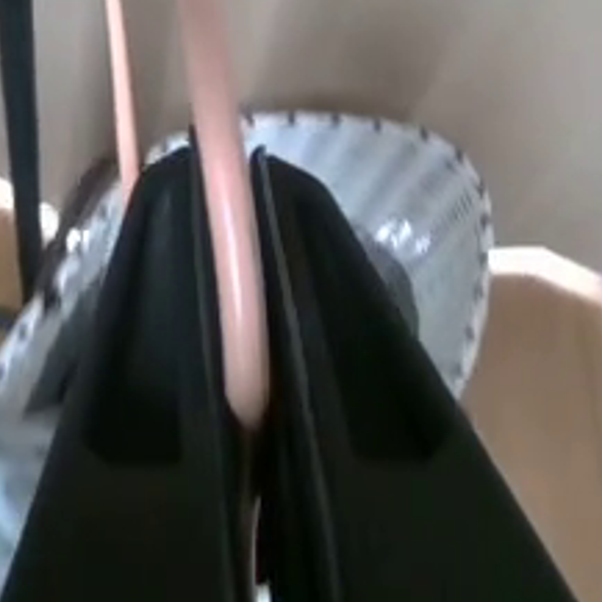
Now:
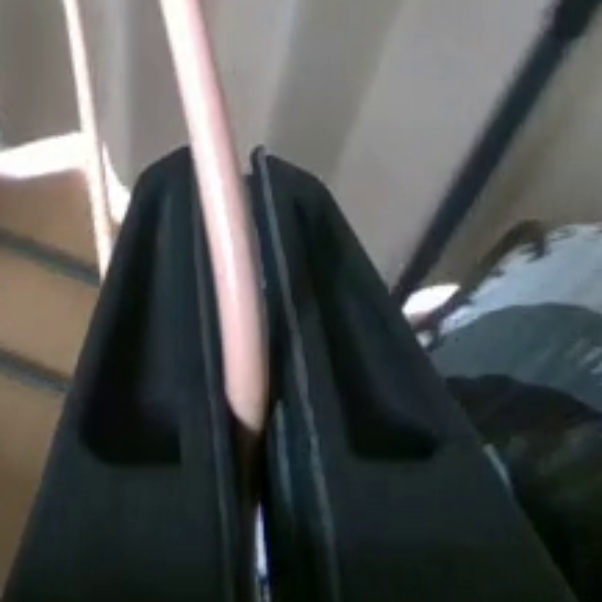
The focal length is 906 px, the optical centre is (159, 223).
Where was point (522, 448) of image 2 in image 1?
hidden
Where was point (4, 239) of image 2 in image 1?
out of view
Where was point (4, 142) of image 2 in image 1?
out of view
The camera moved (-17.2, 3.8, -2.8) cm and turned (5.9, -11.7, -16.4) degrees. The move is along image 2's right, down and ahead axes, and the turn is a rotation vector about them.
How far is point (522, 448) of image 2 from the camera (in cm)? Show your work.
Match in image 1: hidden, so can't triangulate
Estimated depth: about 101.2 cm
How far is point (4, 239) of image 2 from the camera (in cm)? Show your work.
Match in image 1: out of view, so can't triangulate
Estimated depth: about 116.9 cm
